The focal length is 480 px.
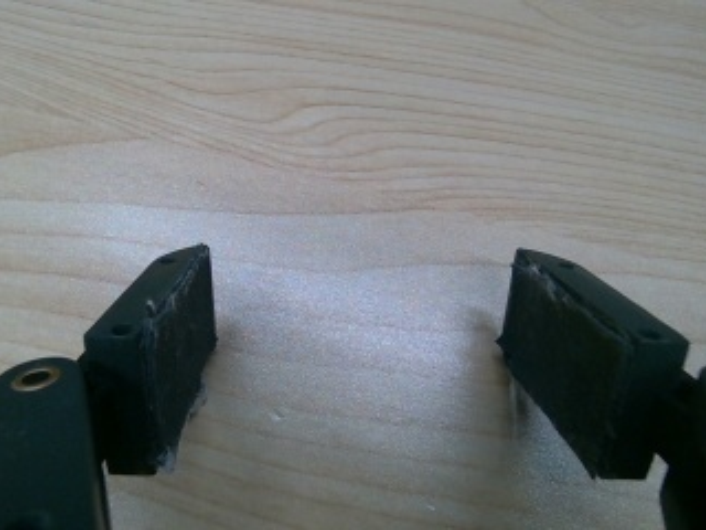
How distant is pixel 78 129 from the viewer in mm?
130

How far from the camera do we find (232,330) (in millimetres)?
105

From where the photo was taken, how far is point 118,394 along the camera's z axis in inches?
2.45

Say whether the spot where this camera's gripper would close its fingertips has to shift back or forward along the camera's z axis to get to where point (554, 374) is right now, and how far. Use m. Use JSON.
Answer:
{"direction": "back", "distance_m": 0.033}

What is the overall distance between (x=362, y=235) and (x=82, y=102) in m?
0.093

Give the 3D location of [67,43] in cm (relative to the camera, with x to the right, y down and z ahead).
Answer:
(-9.2, -7.1, 14.7)

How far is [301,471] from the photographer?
92 mm

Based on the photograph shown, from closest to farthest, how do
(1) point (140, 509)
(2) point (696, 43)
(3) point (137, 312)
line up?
(3) point (137, 312), (1) point (140, 509), (2) point (696, 43)

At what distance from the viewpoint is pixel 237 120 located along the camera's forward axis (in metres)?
0.135

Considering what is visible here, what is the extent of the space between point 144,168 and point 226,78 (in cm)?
4.0

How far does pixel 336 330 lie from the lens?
0.106m

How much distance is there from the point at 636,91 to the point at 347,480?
0.455 ft

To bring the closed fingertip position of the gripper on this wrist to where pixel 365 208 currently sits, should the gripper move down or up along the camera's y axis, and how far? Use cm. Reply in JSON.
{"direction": "up", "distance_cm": 2.1}

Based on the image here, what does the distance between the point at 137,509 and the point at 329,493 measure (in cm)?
3.6

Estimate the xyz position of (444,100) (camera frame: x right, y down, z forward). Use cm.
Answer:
(2.7, -4.8, 14.2)

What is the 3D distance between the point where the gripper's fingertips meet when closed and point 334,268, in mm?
8

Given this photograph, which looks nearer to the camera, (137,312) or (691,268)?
(137,312)

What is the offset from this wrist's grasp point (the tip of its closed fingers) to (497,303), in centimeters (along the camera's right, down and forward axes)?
(3.2, 0.2, -0.1)

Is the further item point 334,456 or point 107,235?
point 107,235

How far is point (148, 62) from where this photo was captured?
0.474 ft

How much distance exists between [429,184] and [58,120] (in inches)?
4.19

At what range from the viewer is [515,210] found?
0.125 metres

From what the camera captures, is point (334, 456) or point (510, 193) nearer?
point (334, 456)

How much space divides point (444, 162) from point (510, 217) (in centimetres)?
2.3

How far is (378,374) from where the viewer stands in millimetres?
102

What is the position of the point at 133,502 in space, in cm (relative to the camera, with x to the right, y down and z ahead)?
(-4.1, 4.5, 8.8)

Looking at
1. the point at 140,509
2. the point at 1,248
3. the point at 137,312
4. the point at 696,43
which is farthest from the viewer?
the point at 696,43
